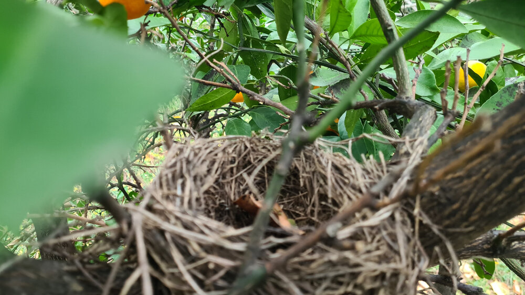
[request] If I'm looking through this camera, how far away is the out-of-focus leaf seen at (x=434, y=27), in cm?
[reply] 46.9 cm.
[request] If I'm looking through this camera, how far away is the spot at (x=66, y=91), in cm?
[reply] 16.9 cm.
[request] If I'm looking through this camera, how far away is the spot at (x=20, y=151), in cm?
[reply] 15.8 cm.
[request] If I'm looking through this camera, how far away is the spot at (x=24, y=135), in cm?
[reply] 16.0 cm.
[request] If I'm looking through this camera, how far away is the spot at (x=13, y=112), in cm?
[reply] 16.2 cm.
